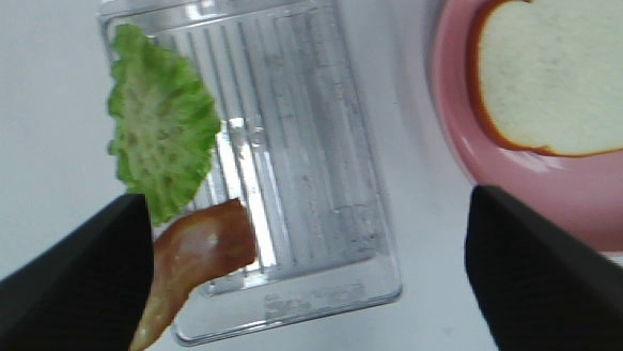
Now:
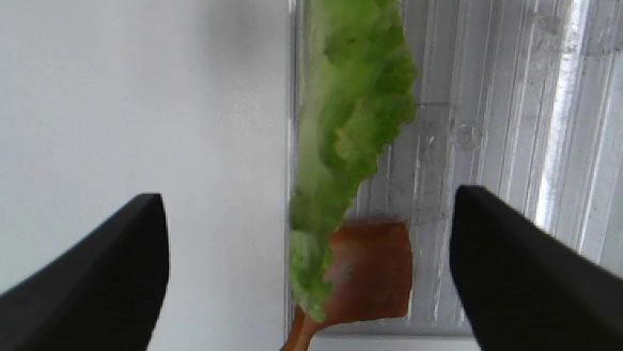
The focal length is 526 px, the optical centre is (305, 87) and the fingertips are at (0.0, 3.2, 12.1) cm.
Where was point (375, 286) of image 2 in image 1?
[230, 246]
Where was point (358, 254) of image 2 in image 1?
[216, 226]
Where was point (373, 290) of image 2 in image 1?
[230, 249]
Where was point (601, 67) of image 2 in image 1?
[313, 79]
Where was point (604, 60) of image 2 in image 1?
[314, 74]
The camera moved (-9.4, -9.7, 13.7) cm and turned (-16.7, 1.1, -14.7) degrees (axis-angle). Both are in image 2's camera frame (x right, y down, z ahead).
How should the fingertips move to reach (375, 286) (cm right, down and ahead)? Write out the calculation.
Same point in image 1: (230, 246)
Lens distortion: small
Without the rotation = (230, 246) rotated by (16.7, -1.1, 14.7) degrees = (205, 66)
Parallax in y = 66 − 286 = -220 px
Pixels from centre = 66 − 87 = -21 px
Depth = (focal length × move down − pixels from centre × move ahead) ÷ parallax = (526 × (-9.7) − (-21) × 13.7) ÷ (-220) = (-5102.2 − (-287.7)) ÷ (-220) = -4814.5 ÷ (-220) = 21.9 cm
Right of the camera = (x − centre x) × depth ÷ focal length = (375 − 305) × 21.9 ÷ 526 = 2.9 cm
Down from the camera = (y − centre y) × depth ÷ focal length = (286 − 87) × 21.9 ÷ 526 = 8.3 cm
Offset = (right, down, depth) − fingertips = (2.9, 8.3, 21.9) − (0.0, 3.2, 12.1) = (2.9, 5.1, 9.8) cm
Between the fingers? no
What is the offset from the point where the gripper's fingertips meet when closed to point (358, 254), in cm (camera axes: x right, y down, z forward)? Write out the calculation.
Same point in image 1: (216, 226)
Lens distortion: small
Without the rotation = (216, 226) rotated by (16.7, -1.1, 14.7) degrees = (196, 44)
Parallax in y = 44 − 254 = -210 px
Pixels from centre = 44 − 87 = -43 px
Depth = (focal length × move down − pixels from centre × move ahead) ÷ parallax = (526 × (-9.7) − (-43) × 13.7) ÷ (-210) = (-5102.2 − (-589.1)) ÷ (-210) = -4513.1 ÷ (-210) = 21.5 cm
Right of the camera = (x − centre x) × depth ÷ focal length = (358 − 305) × 21.5 ÷ 526 = 2.2 cm
Down from the camera = (y − centre y) × depth ÷ focal length = (254 − 87) × 21.5 ÷ 526 = 6.8 cm
Offset = (right, down, depth) − fingertips = (2.2, 6.8, 21.5) − (0.0, 3.2, 12.1) = (2.2, 3.6, 9.4) cm
Between the fingers? no
